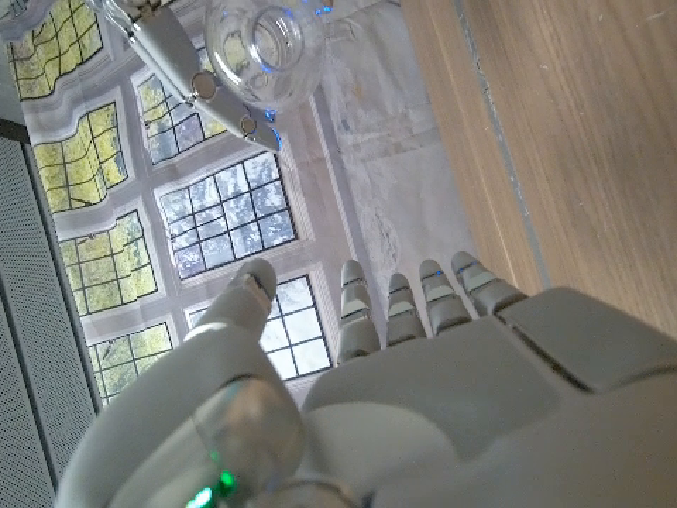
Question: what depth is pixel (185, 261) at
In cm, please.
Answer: The depth is 64.9 cm.

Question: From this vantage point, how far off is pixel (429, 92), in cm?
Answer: About 52.9 cm from the camera.

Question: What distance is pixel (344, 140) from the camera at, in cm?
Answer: That's 57.6 cm.

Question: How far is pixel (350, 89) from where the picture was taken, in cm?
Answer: Pixel (350, 89) sits about 57.8 cm away.

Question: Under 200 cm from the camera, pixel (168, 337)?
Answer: Yes.

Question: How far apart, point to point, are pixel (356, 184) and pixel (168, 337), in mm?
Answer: Roughly 482 mm in a straight line.

